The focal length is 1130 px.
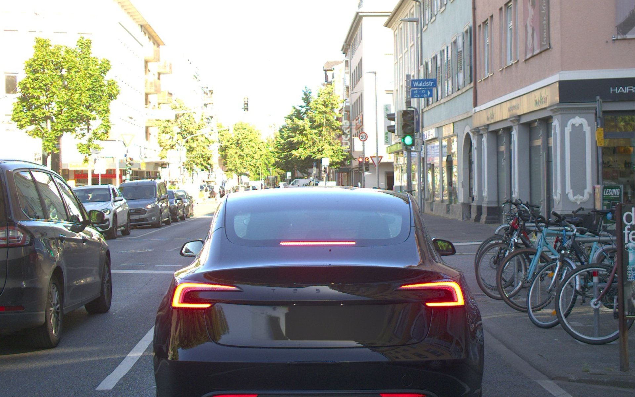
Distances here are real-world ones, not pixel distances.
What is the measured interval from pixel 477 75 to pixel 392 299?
37101 millimetres

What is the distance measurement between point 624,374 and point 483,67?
32.4 meters

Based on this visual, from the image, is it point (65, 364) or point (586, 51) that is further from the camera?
point (586, 51)

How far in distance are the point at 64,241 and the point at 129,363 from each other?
1452 mm

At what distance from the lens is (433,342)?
18.7 ft

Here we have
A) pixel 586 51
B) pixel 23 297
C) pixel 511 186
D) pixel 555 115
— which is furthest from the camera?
pixel 511 186

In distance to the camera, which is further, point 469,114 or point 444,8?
point 444,8

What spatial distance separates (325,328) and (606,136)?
2249 cm

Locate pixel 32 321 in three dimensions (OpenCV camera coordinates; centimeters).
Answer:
(-234, 104, 935)

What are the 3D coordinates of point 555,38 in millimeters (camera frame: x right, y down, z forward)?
(6088, -3935, 28784)

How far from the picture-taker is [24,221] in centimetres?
945

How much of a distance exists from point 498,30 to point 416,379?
33412mm

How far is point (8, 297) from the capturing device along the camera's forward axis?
9196 mm

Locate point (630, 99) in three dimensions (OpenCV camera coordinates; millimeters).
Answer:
(7412, -2226, 26638)

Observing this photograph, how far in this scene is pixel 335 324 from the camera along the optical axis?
5703 mm

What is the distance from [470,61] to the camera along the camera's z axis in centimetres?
4243

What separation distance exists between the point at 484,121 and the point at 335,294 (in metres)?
34.7

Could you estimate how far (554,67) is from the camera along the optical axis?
95.3ft

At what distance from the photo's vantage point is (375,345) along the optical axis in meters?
5.69

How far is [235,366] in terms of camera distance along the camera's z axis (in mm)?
5670

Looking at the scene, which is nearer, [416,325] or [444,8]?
[416,325]

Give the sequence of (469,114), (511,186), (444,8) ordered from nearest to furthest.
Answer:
(511,186) → (469,114) → (444,8)

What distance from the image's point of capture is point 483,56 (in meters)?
39.9
